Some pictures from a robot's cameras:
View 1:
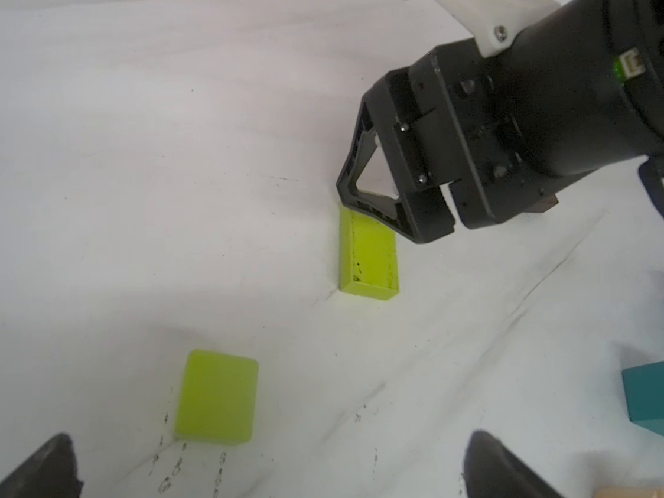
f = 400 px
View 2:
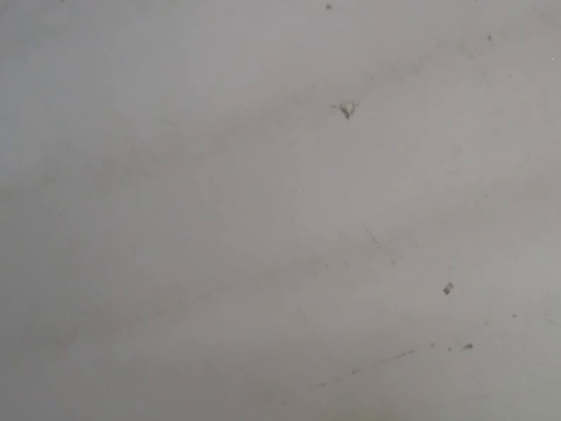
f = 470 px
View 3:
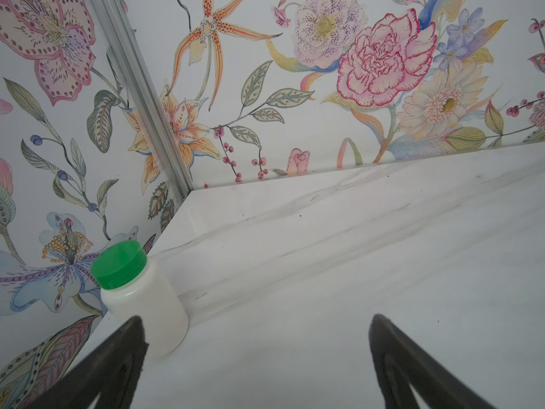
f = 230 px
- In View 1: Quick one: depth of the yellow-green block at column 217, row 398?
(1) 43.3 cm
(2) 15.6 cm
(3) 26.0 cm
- 2
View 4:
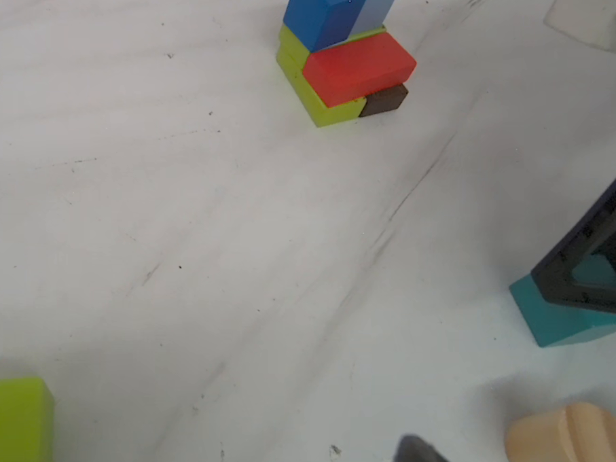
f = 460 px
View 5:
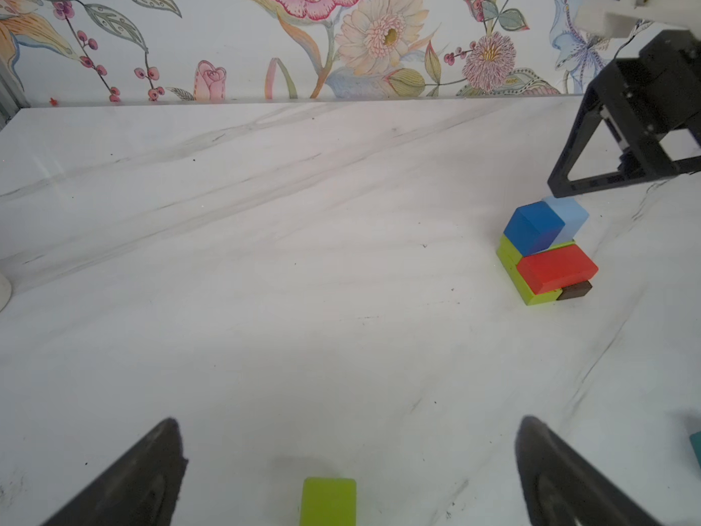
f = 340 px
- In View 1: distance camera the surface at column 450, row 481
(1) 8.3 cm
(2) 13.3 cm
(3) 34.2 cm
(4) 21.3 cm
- 4
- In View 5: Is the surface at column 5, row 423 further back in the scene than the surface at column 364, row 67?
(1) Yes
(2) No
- 2
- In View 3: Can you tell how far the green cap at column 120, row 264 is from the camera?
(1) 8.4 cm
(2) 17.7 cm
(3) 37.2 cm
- 2
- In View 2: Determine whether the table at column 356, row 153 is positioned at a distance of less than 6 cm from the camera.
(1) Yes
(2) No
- 2
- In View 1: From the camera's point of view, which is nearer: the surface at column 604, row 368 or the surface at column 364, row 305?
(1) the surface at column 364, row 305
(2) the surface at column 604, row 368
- 1
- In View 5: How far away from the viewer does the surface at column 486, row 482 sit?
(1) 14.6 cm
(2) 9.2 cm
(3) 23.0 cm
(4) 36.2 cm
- 3
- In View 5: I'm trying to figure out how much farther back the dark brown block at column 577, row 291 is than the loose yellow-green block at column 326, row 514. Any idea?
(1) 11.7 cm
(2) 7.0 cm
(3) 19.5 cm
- 1
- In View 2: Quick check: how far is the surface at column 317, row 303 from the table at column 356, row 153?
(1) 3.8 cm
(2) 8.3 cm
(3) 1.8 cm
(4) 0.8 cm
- 1
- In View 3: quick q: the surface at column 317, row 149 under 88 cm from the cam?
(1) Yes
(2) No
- 1
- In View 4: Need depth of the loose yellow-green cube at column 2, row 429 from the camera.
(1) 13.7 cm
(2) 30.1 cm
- 1
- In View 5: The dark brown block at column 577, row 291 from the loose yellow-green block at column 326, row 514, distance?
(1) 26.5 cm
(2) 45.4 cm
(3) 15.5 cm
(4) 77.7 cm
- 1
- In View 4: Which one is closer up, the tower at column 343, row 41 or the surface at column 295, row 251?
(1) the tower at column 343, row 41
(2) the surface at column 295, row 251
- 2
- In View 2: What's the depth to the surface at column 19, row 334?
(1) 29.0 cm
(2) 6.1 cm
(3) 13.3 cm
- 3
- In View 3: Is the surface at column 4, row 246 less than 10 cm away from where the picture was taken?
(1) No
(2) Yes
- 1
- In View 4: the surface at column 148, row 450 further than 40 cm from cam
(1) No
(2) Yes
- 1
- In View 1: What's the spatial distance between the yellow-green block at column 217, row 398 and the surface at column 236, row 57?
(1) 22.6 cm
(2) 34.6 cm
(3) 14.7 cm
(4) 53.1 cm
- 1
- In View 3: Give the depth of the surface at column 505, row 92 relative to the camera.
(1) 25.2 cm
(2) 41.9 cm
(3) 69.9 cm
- 2
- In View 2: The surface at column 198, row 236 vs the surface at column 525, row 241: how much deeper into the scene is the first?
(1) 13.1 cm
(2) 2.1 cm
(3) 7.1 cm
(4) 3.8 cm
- 2
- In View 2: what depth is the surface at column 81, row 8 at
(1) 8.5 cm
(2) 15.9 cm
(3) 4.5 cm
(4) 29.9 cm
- 2
